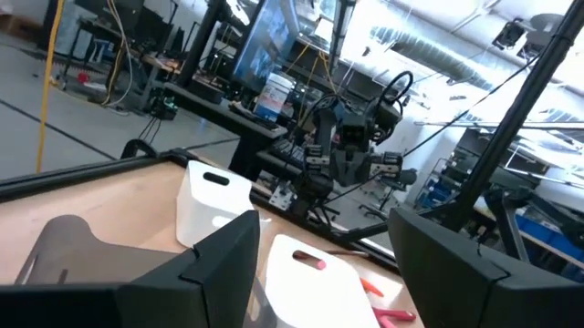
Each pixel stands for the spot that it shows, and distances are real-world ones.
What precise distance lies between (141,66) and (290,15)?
378.6cm

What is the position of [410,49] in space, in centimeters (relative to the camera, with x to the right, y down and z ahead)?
(170.4, -173.1, 432.0)

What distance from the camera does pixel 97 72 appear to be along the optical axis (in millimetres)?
4208

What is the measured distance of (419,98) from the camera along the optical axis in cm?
492.2

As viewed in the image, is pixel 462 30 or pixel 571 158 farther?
pixel 571 158

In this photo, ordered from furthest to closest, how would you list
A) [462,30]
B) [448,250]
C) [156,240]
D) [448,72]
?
[448,72] → [462,30] → [156,240] → [448,250]

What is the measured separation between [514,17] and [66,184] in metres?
4.502

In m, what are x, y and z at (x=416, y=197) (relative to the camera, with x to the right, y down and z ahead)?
(2.078, 0.513, 5.010)

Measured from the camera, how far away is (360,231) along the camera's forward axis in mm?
769

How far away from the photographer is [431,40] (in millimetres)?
4149

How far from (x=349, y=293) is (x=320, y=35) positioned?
16.976 feet

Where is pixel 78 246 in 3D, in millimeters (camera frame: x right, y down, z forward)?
(-210, 77, 283)

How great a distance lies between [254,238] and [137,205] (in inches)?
18.86

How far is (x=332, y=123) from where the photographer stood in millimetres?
828

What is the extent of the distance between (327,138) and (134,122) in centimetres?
389.2

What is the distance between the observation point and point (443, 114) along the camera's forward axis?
490.6 cm

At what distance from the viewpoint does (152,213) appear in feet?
1.629

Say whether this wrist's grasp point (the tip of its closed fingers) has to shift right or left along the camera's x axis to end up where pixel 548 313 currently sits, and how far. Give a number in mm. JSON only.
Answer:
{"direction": "right", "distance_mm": 29}

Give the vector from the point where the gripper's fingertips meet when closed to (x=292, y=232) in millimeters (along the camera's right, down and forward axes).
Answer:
(-15, 138, 597)

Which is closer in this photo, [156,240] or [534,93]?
[156,240]

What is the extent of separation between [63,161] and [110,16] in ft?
8.774

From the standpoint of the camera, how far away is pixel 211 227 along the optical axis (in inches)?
17.67

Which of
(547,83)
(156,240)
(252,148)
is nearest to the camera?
(156,240)

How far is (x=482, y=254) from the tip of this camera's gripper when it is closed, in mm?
54

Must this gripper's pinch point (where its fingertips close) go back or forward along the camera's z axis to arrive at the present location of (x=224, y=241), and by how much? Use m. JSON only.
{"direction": "back", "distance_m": 0.032}

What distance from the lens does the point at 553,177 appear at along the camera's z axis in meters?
4.706

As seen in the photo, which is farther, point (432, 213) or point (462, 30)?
point (462, 30)
